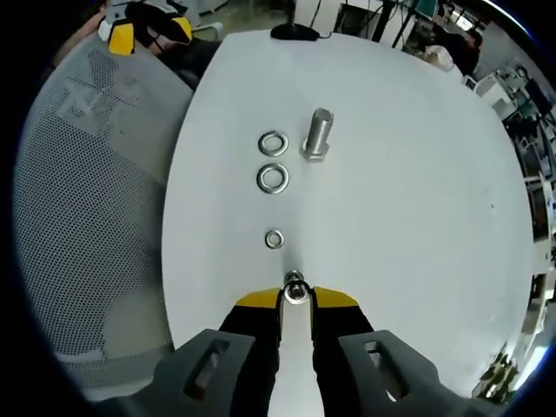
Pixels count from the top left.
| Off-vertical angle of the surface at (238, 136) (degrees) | 90 |
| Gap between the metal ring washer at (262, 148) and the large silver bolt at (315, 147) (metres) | 0.017 |
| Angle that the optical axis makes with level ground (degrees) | 76 |
